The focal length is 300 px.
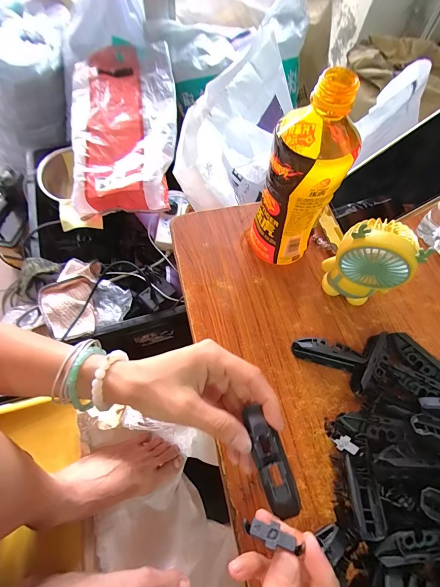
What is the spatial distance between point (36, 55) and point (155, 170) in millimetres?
639

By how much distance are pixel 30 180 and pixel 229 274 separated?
73.4 cm

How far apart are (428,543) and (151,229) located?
0.723m

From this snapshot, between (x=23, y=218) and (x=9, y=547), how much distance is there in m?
0.853

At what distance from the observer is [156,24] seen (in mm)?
792

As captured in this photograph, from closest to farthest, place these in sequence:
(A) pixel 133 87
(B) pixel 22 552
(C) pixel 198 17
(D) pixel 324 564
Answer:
(D) pixel 324 564
(B) pixel 22 552
(A) pixel 133 87
(C) pixel 198 17

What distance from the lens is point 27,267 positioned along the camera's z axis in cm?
67.3

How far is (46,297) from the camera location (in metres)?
0.622

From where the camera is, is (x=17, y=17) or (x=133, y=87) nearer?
(x=133, y=87)

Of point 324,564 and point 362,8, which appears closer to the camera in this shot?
point 324,564

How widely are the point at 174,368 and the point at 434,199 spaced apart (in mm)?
289

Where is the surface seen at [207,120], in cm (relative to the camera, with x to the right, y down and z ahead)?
(-2.6, -34.4, 60.7)

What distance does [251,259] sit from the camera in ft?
1.208

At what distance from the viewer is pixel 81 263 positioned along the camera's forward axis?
710mm

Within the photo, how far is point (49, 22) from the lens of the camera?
0.877 metres

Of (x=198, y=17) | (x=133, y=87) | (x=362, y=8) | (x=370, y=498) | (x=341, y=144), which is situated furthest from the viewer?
(x=362, y=8)

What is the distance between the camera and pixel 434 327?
342 mm

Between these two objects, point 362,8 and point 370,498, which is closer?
point 370,498

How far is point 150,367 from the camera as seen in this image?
9.07 inches

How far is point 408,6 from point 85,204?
1.373 metres

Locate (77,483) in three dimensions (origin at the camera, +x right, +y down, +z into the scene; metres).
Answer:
(-0.179, 0.239, 0.383)

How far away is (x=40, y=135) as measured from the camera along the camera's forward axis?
1.041m

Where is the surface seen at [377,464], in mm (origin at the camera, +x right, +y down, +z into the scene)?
(131, 142, 254)
